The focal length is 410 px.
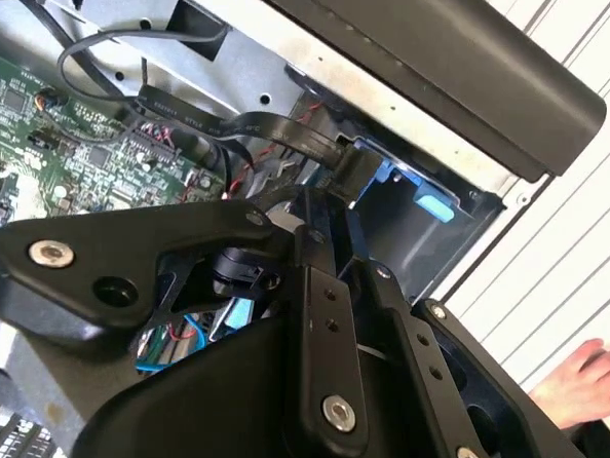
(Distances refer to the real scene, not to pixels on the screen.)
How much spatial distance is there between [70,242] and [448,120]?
4.60 inches

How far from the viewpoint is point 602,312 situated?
0.386 metres

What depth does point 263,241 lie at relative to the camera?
0.116m

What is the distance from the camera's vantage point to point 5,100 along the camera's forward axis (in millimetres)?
271

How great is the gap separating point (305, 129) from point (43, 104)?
0.228 m

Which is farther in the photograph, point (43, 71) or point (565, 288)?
point (565, 288)

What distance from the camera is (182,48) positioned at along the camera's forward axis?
0.189m

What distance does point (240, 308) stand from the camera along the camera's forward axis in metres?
0.181

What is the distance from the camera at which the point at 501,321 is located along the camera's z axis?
385 mm

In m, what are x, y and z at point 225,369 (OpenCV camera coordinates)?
(-0.014, 0.025, 0.073)

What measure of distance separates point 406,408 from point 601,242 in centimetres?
36.2

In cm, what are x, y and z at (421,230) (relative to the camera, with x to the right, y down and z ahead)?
(5.9, 0.1, 20.6)

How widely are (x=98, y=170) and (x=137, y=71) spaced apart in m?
0.075

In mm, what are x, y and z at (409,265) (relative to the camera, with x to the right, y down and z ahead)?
(52, 18, 201)

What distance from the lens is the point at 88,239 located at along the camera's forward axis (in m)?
0.078

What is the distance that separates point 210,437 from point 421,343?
0.054m

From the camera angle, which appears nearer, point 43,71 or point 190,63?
point 190,63

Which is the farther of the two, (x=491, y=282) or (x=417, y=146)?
(x=491, y=282)

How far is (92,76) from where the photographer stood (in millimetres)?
274

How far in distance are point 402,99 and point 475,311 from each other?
0.303m

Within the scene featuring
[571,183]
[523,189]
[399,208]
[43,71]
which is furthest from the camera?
[571,183]

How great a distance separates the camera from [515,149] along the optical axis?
141mm

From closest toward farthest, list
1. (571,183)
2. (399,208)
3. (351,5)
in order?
(351,5)
(399,208)
(571,183)
